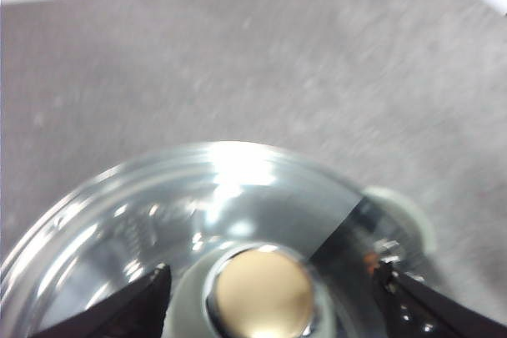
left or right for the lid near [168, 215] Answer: Confirmed: left.
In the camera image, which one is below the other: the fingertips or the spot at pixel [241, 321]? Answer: The spot at pixel [241, 321] appears below the fingertips in the camera image.
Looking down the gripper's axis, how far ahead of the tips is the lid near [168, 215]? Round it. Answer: 10 cm or so.
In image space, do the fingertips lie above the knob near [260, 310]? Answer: Yes.
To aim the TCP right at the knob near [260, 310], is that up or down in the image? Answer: Down from the camera's view.
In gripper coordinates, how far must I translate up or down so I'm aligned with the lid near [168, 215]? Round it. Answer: Move 2 cm down.
